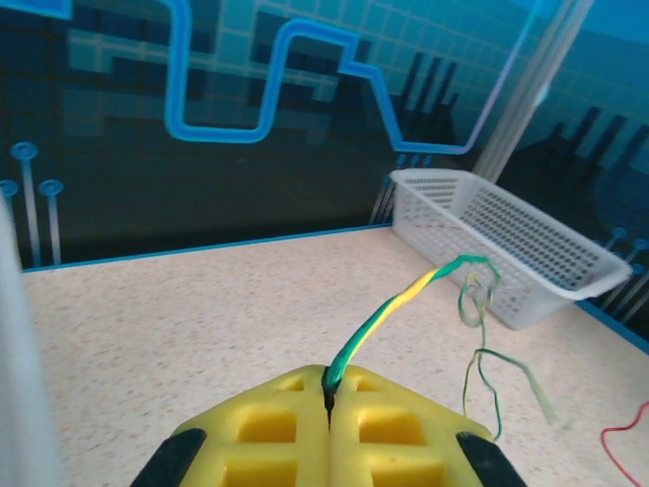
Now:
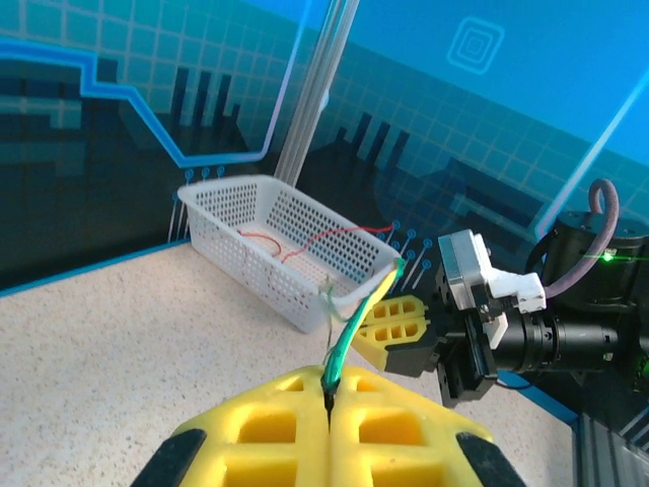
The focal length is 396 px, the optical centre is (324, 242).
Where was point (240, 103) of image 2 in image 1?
[459, 93]
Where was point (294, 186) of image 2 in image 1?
[495, 184]
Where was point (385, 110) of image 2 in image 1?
[623, 101]
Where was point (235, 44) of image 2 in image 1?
[468, 31]
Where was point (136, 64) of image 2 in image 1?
[385, 46]
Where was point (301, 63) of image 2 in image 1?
[523, 54]
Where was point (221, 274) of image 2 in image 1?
[421, 259]
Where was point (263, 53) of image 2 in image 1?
[490, 41]
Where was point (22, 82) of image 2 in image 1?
[304, 57]
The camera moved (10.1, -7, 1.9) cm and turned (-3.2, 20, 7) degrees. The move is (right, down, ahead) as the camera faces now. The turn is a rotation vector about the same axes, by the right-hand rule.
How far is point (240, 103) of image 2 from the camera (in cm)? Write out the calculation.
Match in image 1: (459, 93)
Lens distortion: small
With the camera's turn undone = (459, 93) rotated by (3.2, -20, -7) degrees = (298, 68)
Shift in x = 298 − 240 = 58 px
Pixels from centre = 298 − 324 = -26 px
Depth = (focal length × move right − pixels from centre × move ahead) / shift = (396 × 10.1 − (-26) × 1.9) / 58 = (3999.6 − (-49.4)) / 58 = 4049 / 58 = 69.8 cm
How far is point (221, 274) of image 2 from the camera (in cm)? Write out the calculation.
Match in image 1: (421, 259)
Lens distortion: small
With the camera's turn undone = (421, 259) rotated by (3.2, -20, -7) degrees = (281, 233)
Shift in x = 281 − 221 = 60 px
Pixels from centre = 281 − 324 = -43 px
Depth = (focal length × move right − pixels from centre × move ahead) / shift = (396 × 10.1 − (-43) × 1.9) / 60 = (3999.6 − (-81.7)) / 60 = 4081.3 / 60 = 68.0 cm
